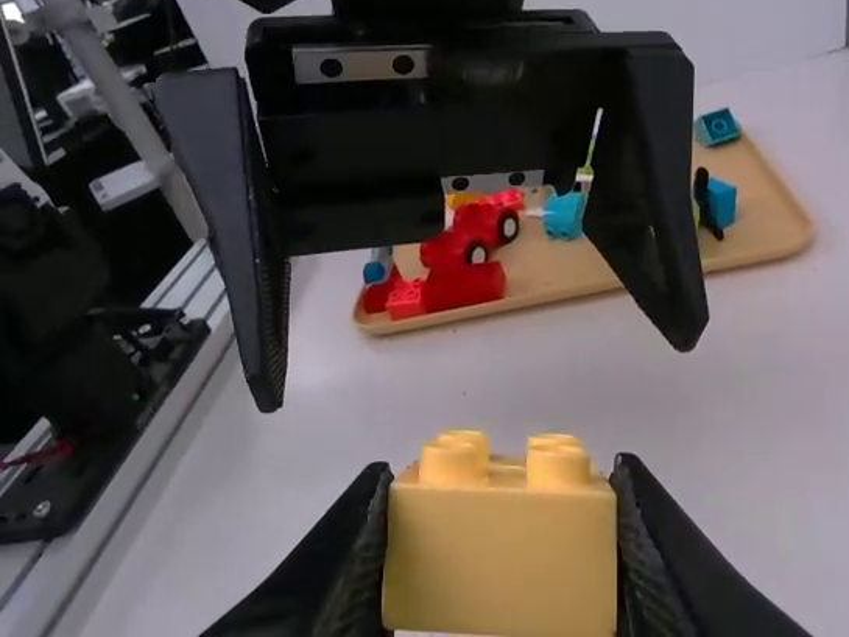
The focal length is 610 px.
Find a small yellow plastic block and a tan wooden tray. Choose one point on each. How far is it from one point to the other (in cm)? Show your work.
Small yellow plastic block: pixel (500, 539), depth ≈ 8.2 cm
Tan wooden tray: pixel (549, 271), depth ≈ 51.6 cm
Gap across the image ≈ 5.4 cm
Depth gap = 51.6 − 8.2 = 43.4 cm
Total distance = √(gap across the image² + depth gap²) = √(5.4² + 43.4²) = 43.7 cm
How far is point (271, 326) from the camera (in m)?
0.13
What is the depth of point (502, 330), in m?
0.47
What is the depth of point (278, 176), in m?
0.18
